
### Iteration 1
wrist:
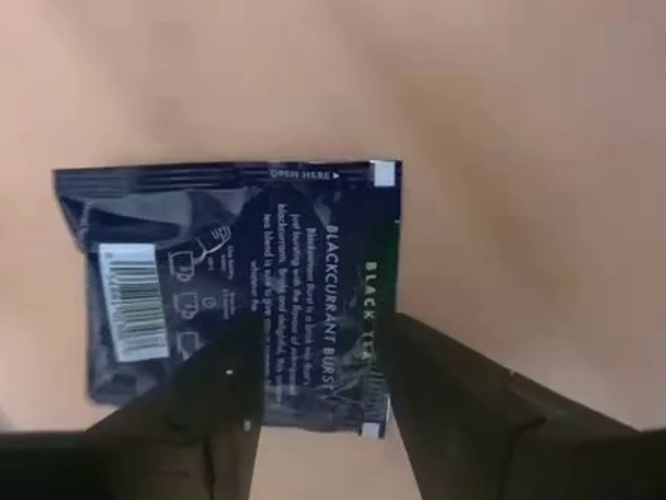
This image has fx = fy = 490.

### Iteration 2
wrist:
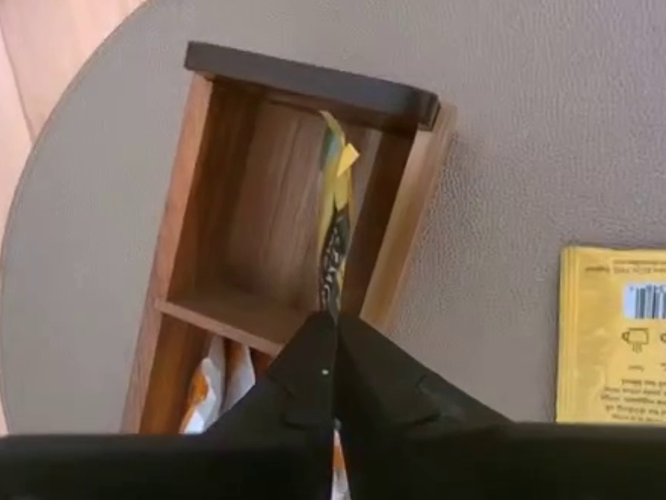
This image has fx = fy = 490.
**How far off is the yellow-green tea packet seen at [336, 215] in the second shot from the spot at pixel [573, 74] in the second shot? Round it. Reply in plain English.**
Roughly 0.11 m in a straight line.

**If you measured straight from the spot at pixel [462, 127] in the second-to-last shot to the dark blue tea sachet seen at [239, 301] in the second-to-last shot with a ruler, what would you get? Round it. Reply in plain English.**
It's about 0.05 m.

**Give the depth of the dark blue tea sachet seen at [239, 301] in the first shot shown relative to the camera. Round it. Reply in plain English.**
Roughly 0.09 m from the viewpoint.

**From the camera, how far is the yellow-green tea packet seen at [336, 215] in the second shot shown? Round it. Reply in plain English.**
Looks like 0.11 m.

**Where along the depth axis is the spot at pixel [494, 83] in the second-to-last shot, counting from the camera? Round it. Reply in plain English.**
Roughly 0.08 m from the viewpoint.

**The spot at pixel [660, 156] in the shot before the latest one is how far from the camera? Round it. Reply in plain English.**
It's 0.08 m away.

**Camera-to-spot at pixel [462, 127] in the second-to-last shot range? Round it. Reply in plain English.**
The spot at pixel [462, 127] in the second-to-last shot sits about 0.08 m away.

